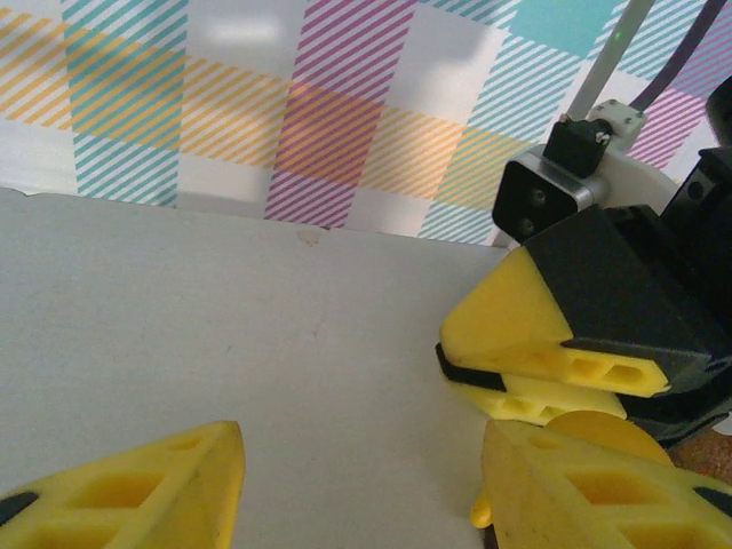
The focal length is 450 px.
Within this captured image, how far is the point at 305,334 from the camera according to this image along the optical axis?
0.564 ft

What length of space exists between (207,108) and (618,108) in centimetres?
32.5

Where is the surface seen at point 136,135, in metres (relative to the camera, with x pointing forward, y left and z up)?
(0.399, 0.199, 0.126)

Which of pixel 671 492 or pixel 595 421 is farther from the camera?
pixel 595 421

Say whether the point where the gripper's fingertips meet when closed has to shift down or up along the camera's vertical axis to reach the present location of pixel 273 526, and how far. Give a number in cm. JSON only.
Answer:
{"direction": "down", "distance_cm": 3.1}

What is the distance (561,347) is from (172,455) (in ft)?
0.332

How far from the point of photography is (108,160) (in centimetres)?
40.8

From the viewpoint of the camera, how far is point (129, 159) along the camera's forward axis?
0.411 m

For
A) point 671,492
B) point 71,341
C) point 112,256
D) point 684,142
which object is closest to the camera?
point 671,492

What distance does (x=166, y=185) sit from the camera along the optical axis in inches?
17.06

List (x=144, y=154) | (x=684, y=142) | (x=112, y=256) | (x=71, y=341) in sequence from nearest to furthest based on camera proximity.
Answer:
(x=71, y=341) < (x=112, y=256) < (x=144, y=154) < (x=684, y=142)

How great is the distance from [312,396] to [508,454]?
0.278 ft

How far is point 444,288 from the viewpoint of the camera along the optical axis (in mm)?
222

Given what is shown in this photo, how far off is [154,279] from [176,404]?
0.183ft

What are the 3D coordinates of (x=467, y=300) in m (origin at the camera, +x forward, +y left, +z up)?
(0.147, -0.035, -0.008)

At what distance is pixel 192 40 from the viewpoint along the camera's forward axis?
358 mm

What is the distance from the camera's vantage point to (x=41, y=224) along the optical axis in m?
0.174

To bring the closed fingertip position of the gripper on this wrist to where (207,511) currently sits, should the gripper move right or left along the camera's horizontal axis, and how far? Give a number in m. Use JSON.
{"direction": "left", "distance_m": 0.026}

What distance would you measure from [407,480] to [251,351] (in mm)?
67

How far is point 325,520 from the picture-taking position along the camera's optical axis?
0.122m

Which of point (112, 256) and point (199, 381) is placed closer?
point (199, 381)

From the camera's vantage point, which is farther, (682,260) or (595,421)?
(682,260)

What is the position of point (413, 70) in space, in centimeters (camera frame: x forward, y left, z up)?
(40.2, -4.9, 18.5)

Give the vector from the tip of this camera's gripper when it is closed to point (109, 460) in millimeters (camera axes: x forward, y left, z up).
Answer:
(-20, 42, 5)

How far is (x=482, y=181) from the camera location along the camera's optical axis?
1.607ft

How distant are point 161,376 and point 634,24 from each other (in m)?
0.243

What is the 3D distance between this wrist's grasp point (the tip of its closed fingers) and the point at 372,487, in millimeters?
49
